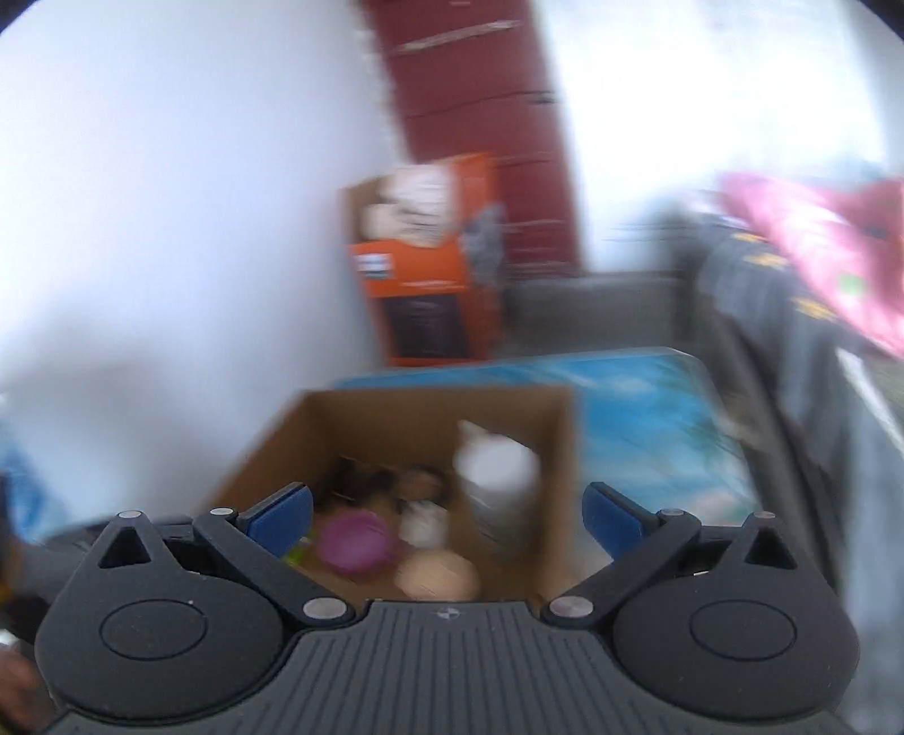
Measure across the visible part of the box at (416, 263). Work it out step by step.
Actual span ≈ 54.6 cm
Endpoints: (357, 271), (502, 253)
Span in pixels = √((502 − 357)² + (271 − 253)²) = 146 px
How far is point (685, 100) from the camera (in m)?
1.302
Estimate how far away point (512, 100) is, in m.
1.564
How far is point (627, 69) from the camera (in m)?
1.310
